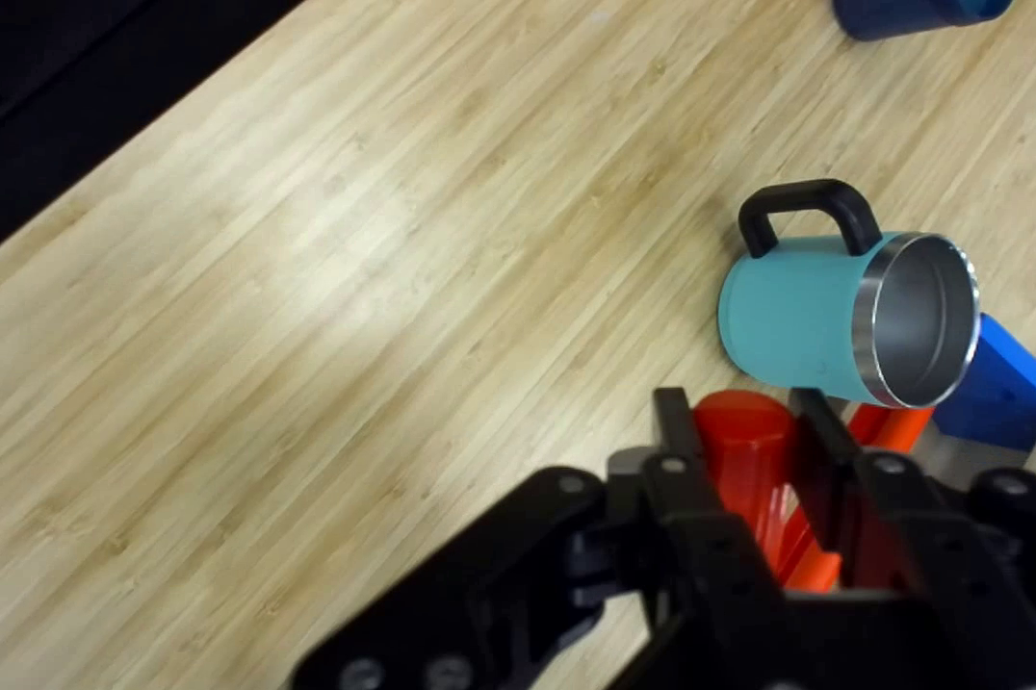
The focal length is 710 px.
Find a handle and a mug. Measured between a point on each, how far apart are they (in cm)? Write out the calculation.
Handle: pixel (828, 195), depth ≈ 35.7 cm
Mug: pixel (849, 309), depth ≈ 36.3 cm
Difference across the image ≈ 5.9 cm
Depth difference = 36.3 − 35.7 = 0.6 cm
Straight-line distance = √(difference across the image² + depth difference²) = √(5.9² + 0.6²) = 5.9 cm
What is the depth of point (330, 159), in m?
0.312
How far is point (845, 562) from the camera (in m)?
0.134
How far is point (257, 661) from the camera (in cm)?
31.9
